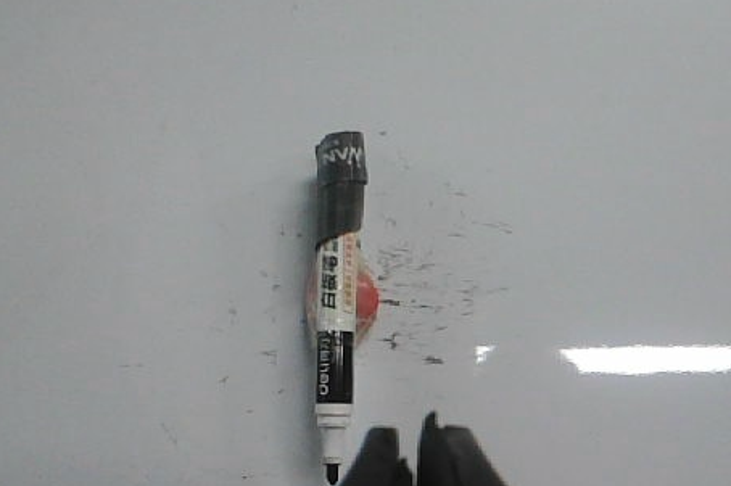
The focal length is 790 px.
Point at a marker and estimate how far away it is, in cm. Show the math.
Location: (342, 150)
Edge pixels: (341, 132), (341, 462)
Apparent span = 462 - 132 = 330 px
Actual span: about 13.0 cm
Distance from the camera = focal length * actual span / apparent span = 790 * 13.0 / 330 = 31.1 cm
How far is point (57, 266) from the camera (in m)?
0.336
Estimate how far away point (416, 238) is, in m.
0.341
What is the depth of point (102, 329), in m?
0.333
